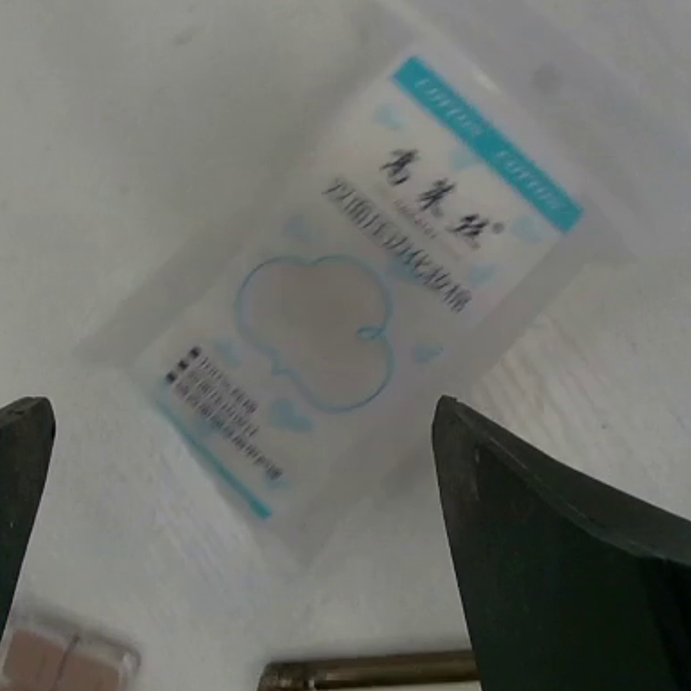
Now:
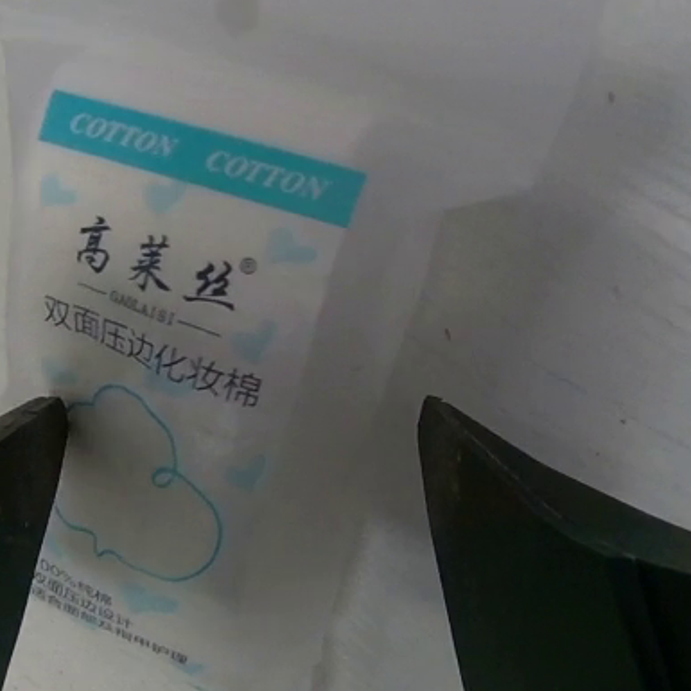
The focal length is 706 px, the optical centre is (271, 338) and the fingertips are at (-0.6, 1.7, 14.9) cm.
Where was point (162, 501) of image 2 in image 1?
[355, 349]
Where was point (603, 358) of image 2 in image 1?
[611, 383]
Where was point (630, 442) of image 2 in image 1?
[602, 441]
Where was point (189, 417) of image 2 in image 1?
[411, 301]
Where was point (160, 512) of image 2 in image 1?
[347, 356]
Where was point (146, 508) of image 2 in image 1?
[338, 350]
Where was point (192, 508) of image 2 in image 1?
[375, 362]
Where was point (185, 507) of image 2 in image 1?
[370, 359]
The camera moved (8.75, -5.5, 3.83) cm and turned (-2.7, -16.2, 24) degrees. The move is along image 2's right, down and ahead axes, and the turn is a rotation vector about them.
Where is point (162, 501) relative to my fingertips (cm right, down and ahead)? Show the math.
Same point in image 1: (355, 349)
Lens distortion: small
Corrected for the turn = (355, 349) rotated by (2.7, 16.2, -24) degrees = (554, 234)
Disparity in x = 554 - 162 = 392 px
Pixels from centre = 554 - 271 = 283 px
Depth = (focal length * move right - pixels from centre * move ahead) / disparity = (706 * 8.75 - 283 * 3.83) / 392 = (6177.5 - 1083.89) / 392 = 5093.61 / 392 = 13.0 cm
Right of the camera = (x - centre x) * depth / focal length = (162 - 271) * 13.0 / 706 = -2.0 cm
Down from the camera = (y - centre y) * depth / focal length = (501 - 338) * 13.0 / 706 = 3.0 cm
From the fingertips = (right, down, depth) - fingertips = (-2.0, 3.0, 13.0) - (-0.6, 1.7, 14.9) = (-1.4, 1.3, -1.9) cm
Would the fingertips close on that exact spot? yes
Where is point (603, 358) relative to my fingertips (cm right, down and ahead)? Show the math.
Same point in image 1: (611, 383)
Lens distortion: small
Corrected for the turn = (611, 383) rotated by (2.7, 16.2, -24) degrees = (878, 137)
Disparity in x = 878 - 603 = 275 px
Pixels from centre = 878 - 271 = 607 px
Depth = (focal length * move right - pixels from centre * move ahead) / disparity = (706 * 8.75 - 607 * 3.83) / 275 = (6177.5 - 2324.81) / 275 = 3852.69 / 275 = 14.0 cm
Right of the camera = (x - centre x) * depth / focal length = (603 - 271) * 14.0 / 706 = 6.6 cm
Down from the camera = (y - centre y) * depth / focal length = (358 - 338) * 14.0 / 706 = 0.4 cm
From the fingertips = (right, down, depth) - fingertips = (6.6, 0.4, 14.0) - (-0.6, 1.7, 14.9) = (7.2, -1.3, -0.9) cm
Would the fingertips close on that exact spot? no
